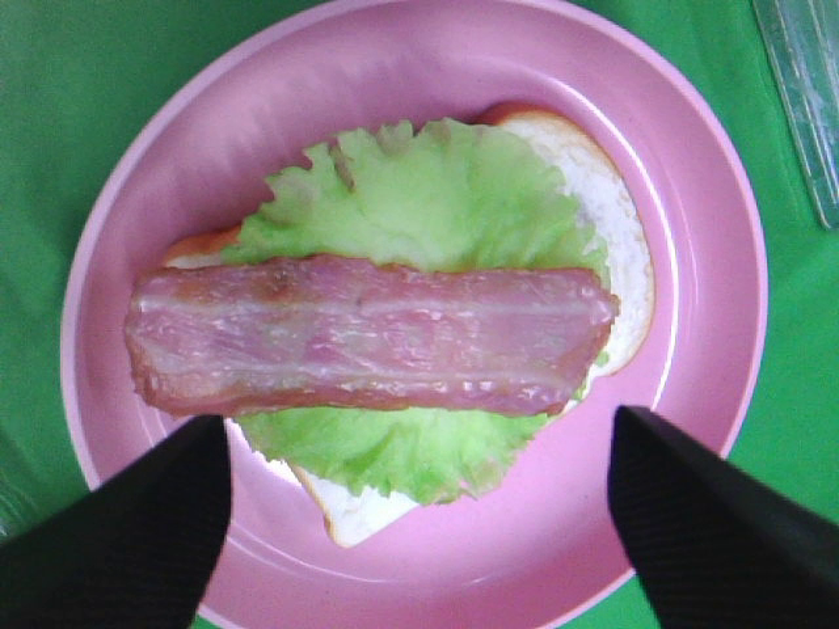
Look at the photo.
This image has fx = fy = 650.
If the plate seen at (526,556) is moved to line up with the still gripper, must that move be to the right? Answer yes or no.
No.
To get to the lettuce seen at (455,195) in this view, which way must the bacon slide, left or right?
Right.
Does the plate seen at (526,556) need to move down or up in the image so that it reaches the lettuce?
Up.
